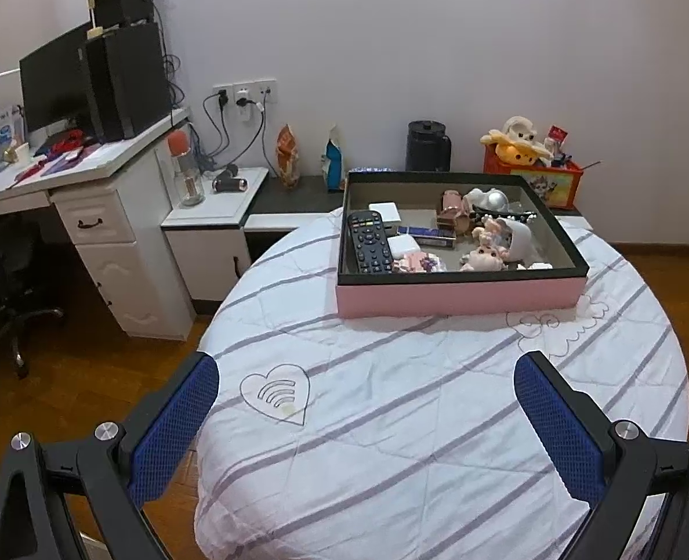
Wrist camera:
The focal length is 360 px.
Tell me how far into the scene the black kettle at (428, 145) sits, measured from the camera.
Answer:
108.9 cm
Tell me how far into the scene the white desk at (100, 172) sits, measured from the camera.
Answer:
78.0 cm
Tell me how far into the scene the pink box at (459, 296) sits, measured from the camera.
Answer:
35.3 cm
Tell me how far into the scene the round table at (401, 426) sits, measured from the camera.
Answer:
28.0 cm
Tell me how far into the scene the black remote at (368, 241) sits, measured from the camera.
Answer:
42.9 cm
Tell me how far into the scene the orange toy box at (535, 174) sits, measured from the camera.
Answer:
102.6 cm
